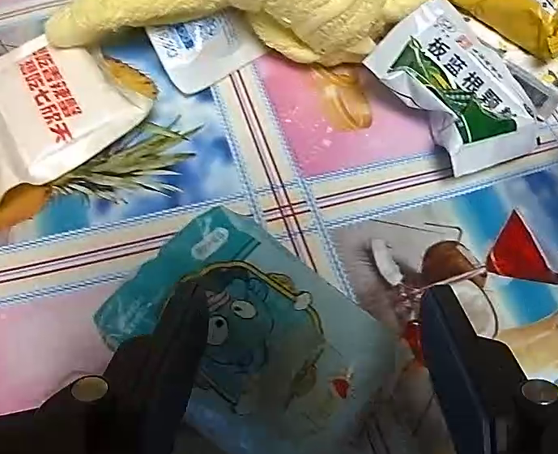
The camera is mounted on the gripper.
<question>Is the spot at pixel (236, 340) out past 30 cm from the camera?
A. No B. Yes</question>
<answer>A</answer>
<question>Is the spot at pixel (5, 194) out past 9.5 cm from the camera?
A. No B. Yes</question>
<answer>B</answer>
<question>Is the spot at pixel (122, 119) out past 30 cm from the camera?
A. No B. Yes</question>
<answer>A</answer>
<question>Is the spot at pixel (498, 414) out past 20 cm from the camera?
A. Yes B. No</question>
<answer>B</answer>
<question>Is the spot at pixel (378, 21) out past 10 cm from the camera?
A. Yes B. No</question>
<answer>A</answer>
<question>Is the spot at pixel (204, 99) out past 40 cm from the camera?
A. No B. Yes</question>
<answer>A</answer>
<question>In three-dimensional space, how far apart are the spot at pixel (498, 414) and the spot at pixel (204, 99)?
A. 27.0 cm B. 73.3 cm C. 16.3 cm D. 44.5 cm</question>
<answer>C</answer>
<question>What is the depth value of the spot at pixel (298, 166)?
A. 63.1 cm B. 10.1 cm C. 18.6 cm D. 34.3 cm</question>
<answer>C</answer>
